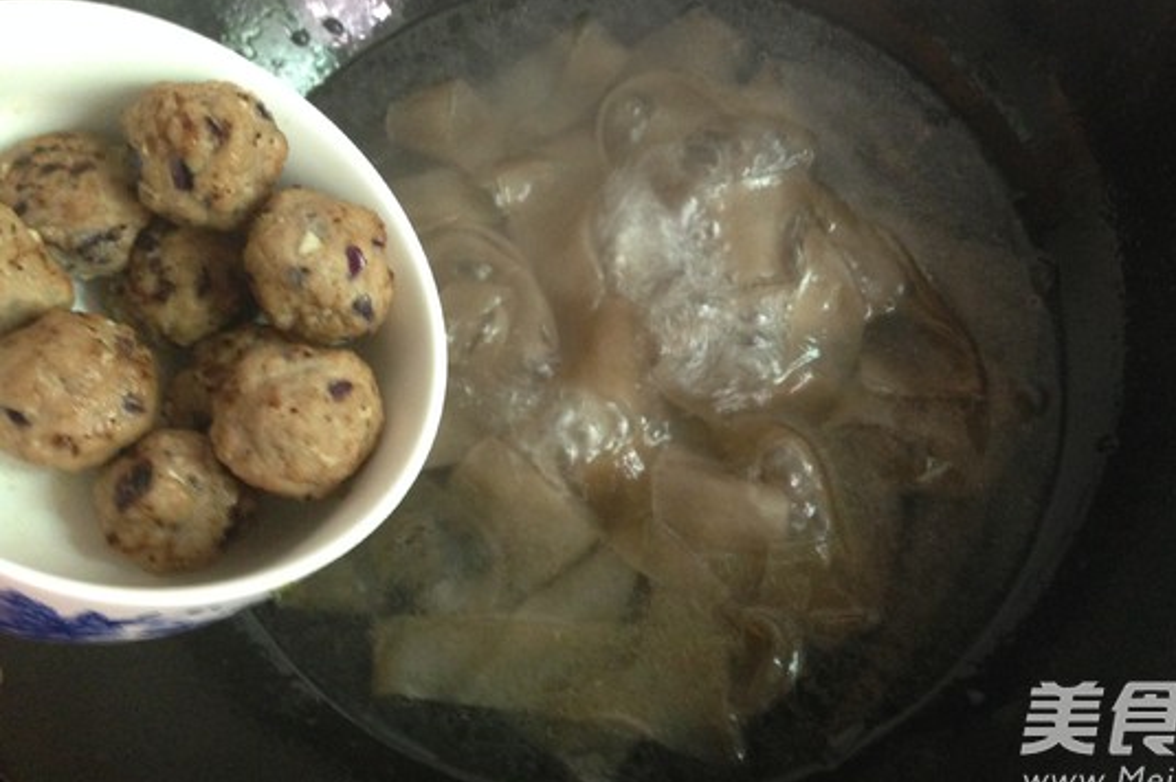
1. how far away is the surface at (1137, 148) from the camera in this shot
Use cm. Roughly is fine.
43 cm
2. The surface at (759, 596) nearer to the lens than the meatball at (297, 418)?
no
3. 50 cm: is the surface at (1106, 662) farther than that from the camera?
no
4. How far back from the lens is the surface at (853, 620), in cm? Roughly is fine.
41 cm
